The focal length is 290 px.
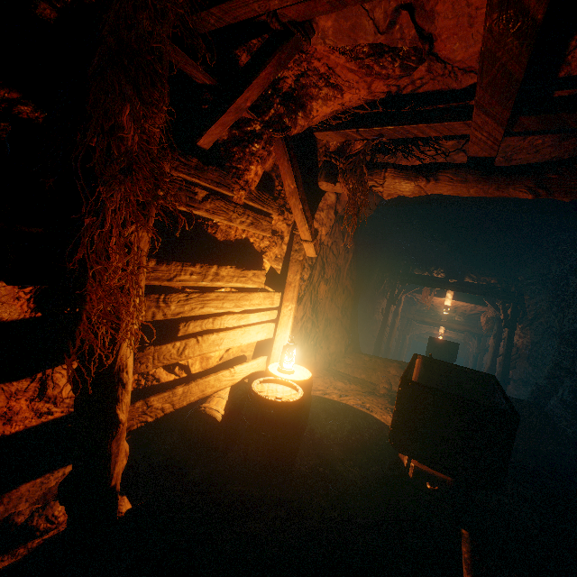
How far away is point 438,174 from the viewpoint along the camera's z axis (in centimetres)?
340

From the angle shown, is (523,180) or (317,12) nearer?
(317,12)

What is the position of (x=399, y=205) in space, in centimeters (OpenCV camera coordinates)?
(287, -215, 745)

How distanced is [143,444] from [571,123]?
17.6ft

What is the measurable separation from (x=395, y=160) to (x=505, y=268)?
8.20 m

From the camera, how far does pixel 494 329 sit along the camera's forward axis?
1256cm

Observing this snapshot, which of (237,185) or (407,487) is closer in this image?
(237,185)

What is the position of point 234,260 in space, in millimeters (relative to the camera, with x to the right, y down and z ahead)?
(-687, -364, 3693)

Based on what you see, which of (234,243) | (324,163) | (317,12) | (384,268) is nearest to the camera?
(317,12)

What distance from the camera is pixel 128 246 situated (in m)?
1.93

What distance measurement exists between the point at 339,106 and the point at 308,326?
4.66 metres

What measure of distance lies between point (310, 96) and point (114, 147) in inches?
77.3

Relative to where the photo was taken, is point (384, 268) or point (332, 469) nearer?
point (332, 469)

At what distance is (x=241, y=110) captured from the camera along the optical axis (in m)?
2.53

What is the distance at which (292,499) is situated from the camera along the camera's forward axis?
296 cm

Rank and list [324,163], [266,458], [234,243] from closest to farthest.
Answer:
[266,458] → [234,243] → [324,163]

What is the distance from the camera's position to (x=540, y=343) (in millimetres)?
8812

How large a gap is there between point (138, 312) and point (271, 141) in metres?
2.26

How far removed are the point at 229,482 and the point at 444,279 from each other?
11.5m

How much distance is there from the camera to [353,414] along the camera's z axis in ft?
16.5

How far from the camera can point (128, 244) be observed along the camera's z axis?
1.76 m

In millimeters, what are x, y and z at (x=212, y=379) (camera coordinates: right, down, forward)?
(-908, 1080, 3438)

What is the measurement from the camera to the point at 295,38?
7.16 ft
